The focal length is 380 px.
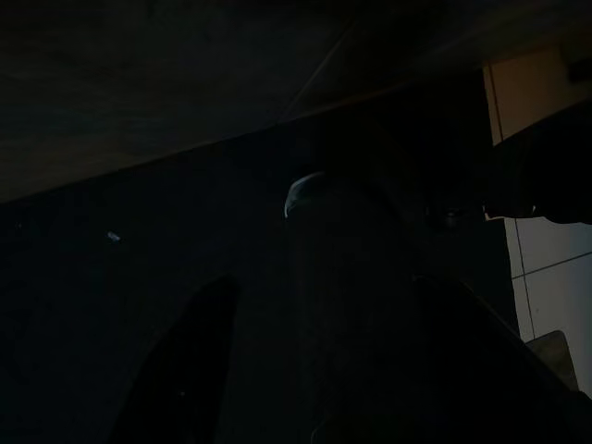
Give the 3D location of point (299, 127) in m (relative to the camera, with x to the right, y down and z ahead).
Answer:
(0.002, -0.144, 0.573)

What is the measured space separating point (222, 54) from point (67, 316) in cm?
56.6

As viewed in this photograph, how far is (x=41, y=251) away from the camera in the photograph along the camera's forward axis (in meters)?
0.568

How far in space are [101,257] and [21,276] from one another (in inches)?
4.79

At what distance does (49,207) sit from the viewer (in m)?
0.557

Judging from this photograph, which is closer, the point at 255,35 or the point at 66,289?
the point at 255,35

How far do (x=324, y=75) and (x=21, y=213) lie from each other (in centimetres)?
51.0

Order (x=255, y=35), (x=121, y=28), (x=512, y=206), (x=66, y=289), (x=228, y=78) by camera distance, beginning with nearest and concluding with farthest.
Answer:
(x=121, y=28)
(x=255, y=35)
(x=228, y=78)
(x=512, y=206)
(x=66, y=289)

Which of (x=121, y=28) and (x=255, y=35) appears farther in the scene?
(x=255, y=35)

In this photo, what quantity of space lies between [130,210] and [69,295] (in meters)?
0.166

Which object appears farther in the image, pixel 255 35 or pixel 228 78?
pixel 228 78

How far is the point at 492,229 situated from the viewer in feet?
2.198

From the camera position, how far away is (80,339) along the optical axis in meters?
0.589

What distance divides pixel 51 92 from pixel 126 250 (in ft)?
1.443

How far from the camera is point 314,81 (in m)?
0.309

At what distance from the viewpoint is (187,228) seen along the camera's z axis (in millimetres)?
584

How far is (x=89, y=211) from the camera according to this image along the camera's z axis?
1.848ft

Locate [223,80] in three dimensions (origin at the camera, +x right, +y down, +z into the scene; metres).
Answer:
(-0.046, -0.088, 0.232)

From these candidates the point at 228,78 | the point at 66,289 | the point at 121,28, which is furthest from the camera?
the point at 66,289

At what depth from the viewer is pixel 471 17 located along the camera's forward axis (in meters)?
0.257

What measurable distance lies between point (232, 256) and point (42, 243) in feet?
0.937

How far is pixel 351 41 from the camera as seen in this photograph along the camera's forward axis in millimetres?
227

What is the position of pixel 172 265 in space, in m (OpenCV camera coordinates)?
(-0.196, 0.069, 0.589)
